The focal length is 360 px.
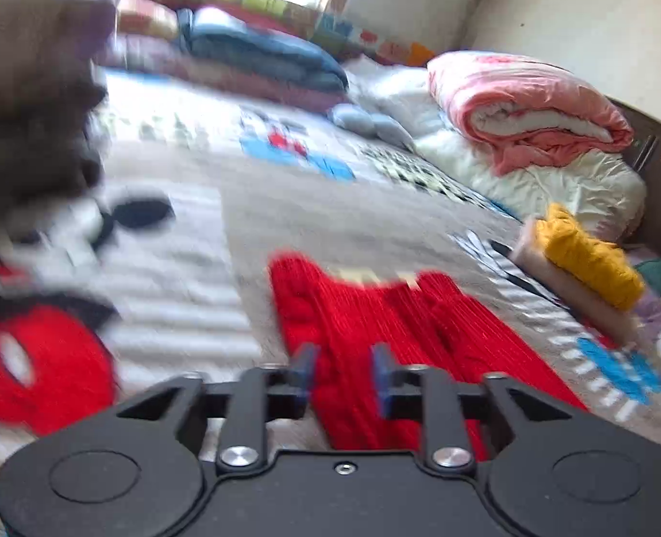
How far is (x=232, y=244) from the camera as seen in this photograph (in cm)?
26.7

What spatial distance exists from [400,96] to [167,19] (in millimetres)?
854

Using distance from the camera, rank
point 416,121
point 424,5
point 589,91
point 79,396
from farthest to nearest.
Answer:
point 424,5 > point 416,121 > point 589,91 > point 79,396

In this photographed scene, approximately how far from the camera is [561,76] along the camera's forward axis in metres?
0.784

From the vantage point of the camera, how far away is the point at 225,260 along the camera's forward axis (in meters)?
0.248

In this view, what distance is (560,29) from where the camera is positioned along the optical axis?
111.9 centimetres

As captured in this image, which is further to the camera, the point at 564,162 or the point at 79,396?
the point at 564,162

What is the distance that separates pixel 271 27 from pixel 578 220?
1362 millimetres

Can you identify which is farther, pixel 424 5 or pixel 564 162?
pixel 424 5

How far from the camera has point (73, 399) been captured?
4.65 inches

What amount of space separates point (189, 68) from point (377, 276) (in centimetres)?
92.4

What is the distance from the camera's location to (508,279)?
432 millimetres

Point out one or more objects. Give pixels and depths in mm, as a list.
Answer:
- yellow garment (586,261): 421 mm
- cartoon-print blanket (176,266): 222 mm
- red sweater (393,324): 212 mm

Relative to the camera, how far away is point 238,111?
70.8 centimetres

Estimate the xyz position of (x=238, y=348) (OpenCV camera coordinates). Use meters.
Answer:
(-0.050, 0.043, 0.185)

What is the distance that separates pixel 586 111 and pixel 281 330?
1.078m

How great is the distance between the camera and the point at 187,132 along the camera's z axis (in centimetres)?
47.1

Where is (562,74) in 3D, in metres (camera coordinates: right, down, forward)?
(0.695, -0.589, 0.794)
